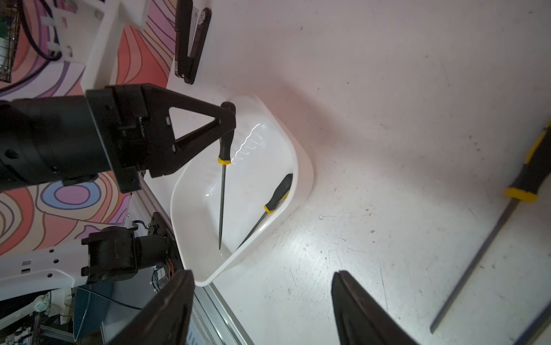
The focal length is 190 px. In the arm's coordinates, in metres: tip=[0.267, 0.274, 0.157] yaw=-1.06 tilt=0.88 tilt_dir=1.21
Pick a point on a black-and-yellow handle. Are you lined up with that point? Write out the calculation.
Black-and-yellow handle: pixel (282, 191)
Going straight down, the gripper lands at: (350, 242)
Offset right in the image ≈ -0.078 m
Offset up in the image ≈ 0.054 m
Image right, in the arm's axes = (cos(yaw), sin(yaw)) = (cos(-1.06), sin(-1.06)) = (0.489, -0.872)
Image up, in the arm's axes = (-sin(yaw), cos(yaw)) = (0.872, 0.489)
Move = offset right × image right + offset up × image up = -0.078 × (0.489, -0.872) + 0.054 × (0.872, 0.489) = (0.009, 0.094) m
Target = tip + move = (0.267, 0.274) + (0.009, 0.094) = (0.276, 0.368) m
Length of the move = √(0.009² + 0.094²) = 0.094 m
Lined up (within 0.02 m)? 0.094 ≥ 0.02, so no
